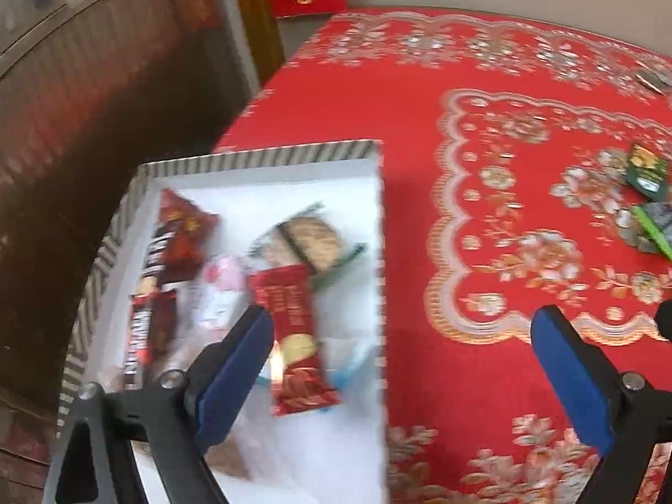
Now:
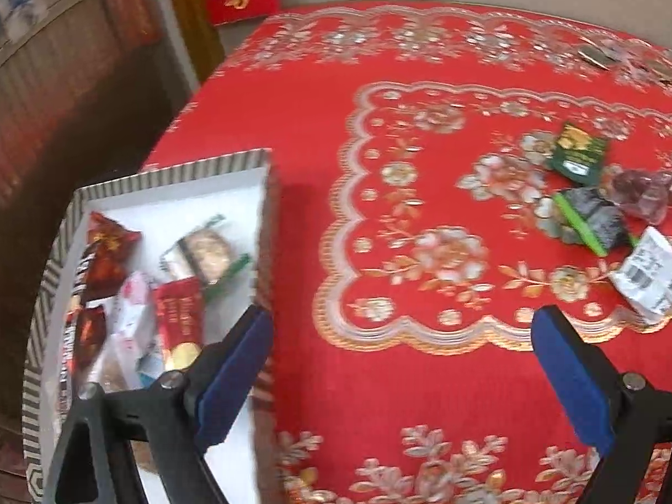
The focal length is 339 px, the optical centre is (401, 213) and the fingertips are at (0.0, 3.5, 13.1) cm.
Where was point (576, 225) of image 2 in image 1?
[654, 235]
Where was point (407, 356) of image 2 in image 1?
[518, 349]
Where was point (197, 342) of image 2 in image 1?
[310, 333]
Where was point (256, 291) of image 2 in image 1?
[384, 281]
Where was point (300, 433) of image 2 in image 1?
[413, 427]
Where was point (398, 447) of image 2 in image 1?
[509, 436]
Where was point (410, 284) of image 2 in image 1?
[518, 281]
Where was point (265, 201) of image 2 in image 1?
[382, 191]
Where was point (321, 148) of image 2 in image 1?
[415, 147]
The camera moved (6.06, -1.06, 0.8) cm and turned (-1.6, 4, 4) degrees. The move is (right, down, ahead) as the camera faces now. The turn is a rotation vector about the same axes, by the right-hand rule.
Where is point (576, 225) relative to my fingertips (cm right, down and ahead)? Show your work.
Same point in image 1: (654, 235)
Lens distortion: too large to triangulate
Depth by eye ≈ 22.1 cm
Right of the camera ≈ 12.6 cm
Down from the camera ≈ 0.8 cm
Offset = (right, down, depth) - fingertips = (12.6, 0.8, 22.1) - (0.0, 3.5, 13.1) = (12.6, -2.7, 9.0) cm
If I closed now, would that point be between the fingertips? no
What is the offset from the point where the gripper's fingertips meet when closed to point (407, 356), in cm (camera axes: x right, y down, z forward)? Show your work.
Same point in image 1: (518, 349)
Lens distortion: too large to triangulate
Depth by eye ≈ 18.8 cm
Right of the camera ≈ 0.4 cm
Down from the camera ≈ 8.5 cm
Offset = (right, down, depth) - fingertips = (0.4, 8.5, 18.8) - (0.0, 3.5, 13.1) = (0.4, 5.0, 5.7) cm
If I closed now, would that point be between the fingertips? no
